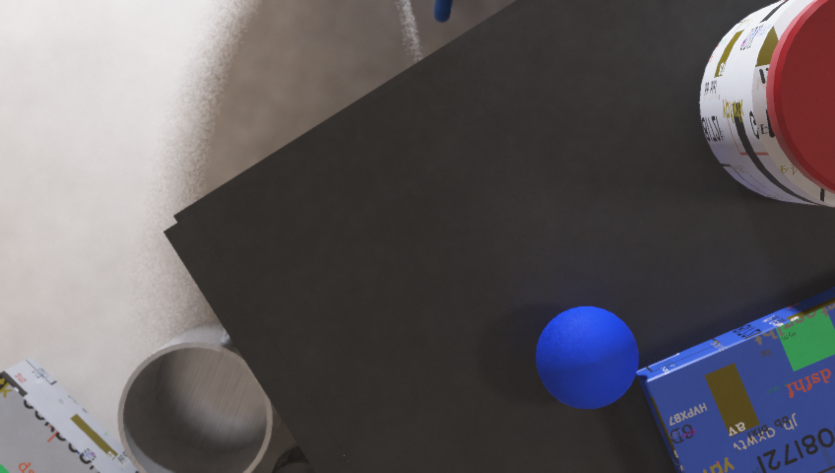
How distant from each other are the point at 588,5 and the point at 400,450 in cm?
20.8

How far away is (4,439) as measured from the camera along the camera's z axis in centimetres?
86.0

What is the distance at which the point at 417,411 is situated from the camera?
2.101 ft

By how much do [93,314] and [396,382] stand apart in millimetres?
346

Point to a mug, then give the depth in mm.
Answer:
(196,408), 925 mm

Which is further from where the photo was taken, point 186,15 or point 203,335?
point 186,15

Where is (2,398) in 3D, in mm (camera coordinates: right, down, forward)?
(-241, 94, 859)

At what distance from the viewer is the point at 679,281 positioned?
63.7 centimetres

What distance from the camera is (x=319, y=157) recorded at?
0.635 meters

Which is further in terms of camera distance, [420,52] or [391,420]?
[420,52]

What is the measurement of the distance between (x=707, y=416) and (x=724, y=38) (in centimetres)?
15.8

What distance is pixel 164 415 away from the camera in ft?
3.036

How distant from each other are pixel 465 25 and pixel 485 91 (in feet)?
0.954

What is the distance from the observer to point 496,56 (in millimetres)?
632

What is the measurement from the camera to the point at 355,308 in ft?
2.094

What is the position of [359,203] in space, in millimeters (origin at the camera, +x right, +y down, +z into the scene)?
(-25, -14, 636)

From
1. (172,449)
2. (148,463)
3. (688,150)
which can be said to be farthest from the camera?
(172,449)

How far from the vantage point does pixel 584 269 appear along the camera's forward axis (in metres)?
0.637
